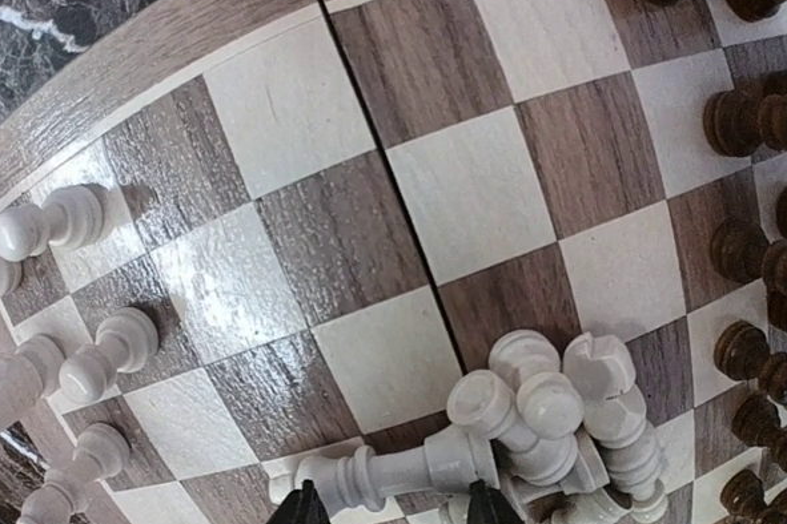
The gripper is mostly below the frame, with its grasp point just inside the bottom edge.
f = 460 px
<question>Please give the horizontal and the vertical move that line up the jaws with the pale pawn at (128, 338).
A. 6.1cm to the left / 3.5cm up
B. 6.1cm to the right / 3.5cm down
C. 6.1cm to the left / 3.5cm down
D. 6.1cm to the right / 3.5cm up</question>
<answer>A.</answer>
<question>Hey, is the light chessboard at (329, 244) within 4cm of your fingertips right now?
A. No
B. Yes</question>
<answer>A.</answer>
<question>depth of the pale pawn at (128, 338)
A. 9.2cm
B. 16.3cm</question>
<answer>A.</answer>
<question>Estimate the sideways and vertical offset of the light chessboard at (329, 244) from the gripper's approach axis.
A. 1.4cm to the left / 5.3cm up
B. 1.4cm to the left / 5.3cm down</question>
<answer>A.</answer>
